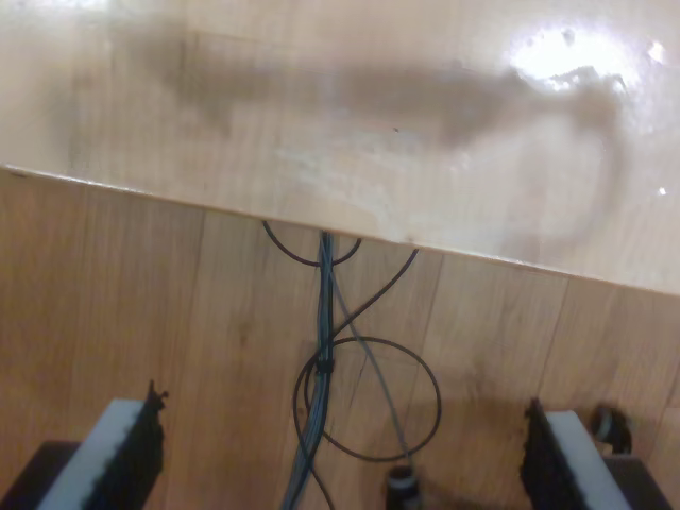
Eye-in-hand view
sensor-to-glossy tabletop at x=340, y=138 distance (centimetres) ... 25
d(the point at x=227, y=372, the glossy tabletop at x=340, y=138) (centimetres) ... 33
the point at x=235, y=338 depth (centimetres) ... 52
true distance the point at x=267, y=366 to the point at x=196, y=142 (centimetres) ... 30
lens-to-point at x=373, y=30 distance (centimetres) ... 24
